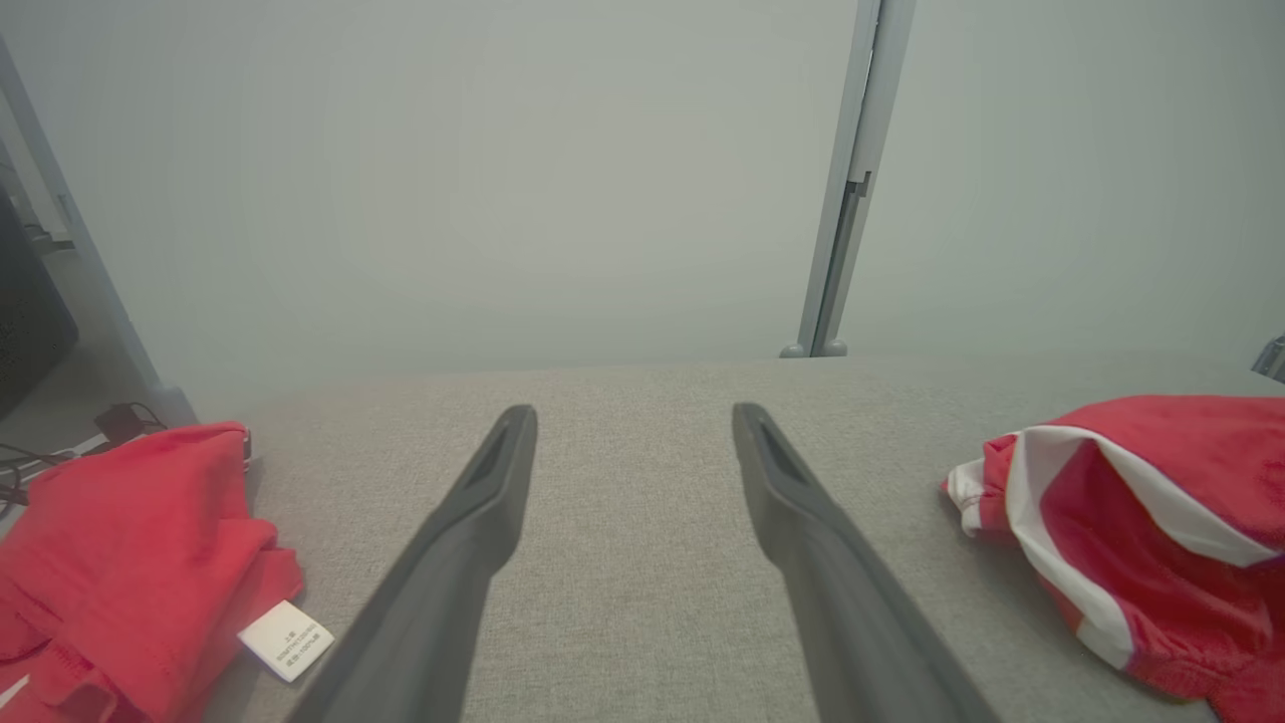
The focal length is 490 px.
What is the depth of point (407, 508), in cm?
29.8
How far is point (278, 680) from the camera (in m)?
0.210
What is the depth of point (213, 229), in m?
0.591
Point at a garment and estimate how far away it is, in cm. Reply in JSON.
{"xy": [1130, 490], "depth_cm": 19.7}
